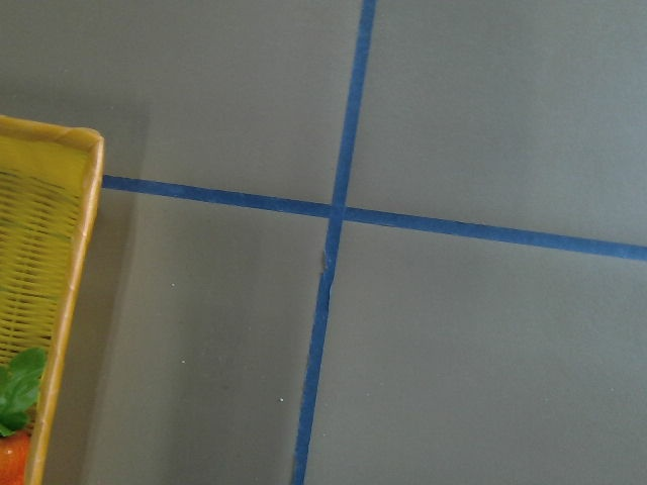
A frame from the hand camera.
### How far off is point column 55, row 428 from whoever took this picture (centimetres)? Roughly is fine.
35 centimetres

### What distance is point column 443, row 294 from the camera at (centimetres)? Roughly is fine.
34 centimetres

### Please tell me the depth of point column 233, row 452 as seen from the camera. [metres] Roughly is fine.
0.34 metres

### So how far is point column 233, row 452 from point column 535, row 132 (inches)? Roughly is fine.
12 inches

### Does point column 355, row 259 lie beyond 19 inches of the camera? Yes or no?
no

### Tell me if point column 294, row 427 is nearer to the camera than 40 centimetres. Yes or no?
yes

